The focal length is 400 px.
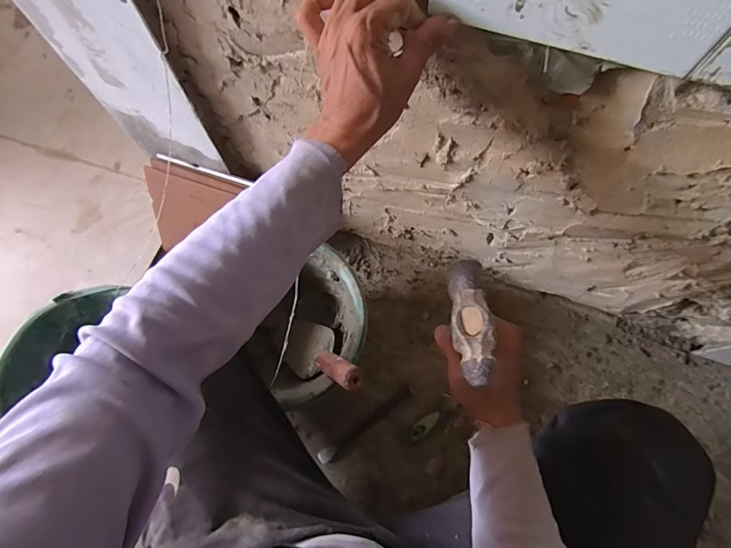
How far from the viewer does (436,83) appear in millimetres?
396

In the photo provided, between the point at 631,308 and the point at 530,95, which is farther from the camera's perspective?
the point at 631,308

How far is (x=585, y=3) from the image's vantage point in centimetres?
27.6

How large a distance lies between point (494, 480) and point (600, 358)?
0.510m

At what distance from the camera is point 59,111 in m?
0.936

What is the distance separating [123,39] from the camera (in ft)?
1.510

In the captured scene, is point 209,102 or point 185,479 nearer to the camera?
point 185,479

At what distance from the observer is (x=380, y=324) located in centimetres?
79.4

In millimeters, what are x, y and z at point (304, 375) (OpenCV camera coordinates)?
(-102, 172, 678)

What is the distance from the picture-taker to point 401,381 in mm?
745

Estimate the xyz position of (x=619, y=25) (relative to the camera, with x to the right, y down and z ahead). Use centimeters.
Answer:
(17.8, -17.4, 28.1)

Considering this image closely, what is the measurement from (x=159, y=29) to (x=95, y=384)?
15.37 inches

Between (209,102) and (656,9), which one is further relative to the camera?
(209,102)

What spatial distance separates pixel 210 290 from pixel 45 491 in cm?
14.0

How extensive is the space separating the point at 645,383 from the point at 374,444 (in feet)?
1.693

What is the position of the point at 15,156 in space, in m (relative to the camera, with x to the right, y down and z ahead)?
(-0.795, -0.267, 0.911)

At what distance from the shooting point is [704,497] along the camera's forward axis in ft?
1.376

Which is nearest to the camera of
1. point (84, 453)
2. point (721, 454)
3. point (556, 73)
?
point (84, 453)

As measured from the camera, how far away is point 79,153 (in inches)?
35.33

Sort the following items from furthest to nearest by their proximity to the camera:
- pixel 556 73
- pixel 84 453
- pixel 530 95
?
1. pixel 530 95
2. pixel 556 73
3. pixel 84 453

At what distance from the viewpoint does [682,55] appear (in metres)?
0.284

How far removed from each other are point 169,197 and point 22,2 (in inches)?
12.60

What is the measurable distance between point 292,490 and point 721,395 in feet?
2.600
